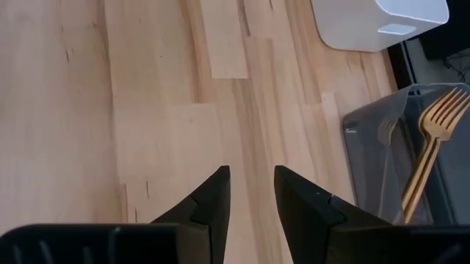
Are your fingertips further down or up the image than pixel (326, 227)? up
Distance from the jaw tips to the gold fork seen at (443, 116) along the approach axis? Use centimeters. roughly 17.7 centimeters
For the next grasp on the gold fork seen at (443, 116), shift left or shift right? right
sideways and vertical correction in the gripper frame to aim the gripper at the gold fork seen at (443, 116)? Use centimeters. right: 24.0 centimeters, then down: 2.5 centimeters
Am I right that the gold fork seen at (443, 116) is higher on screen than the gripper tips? yes
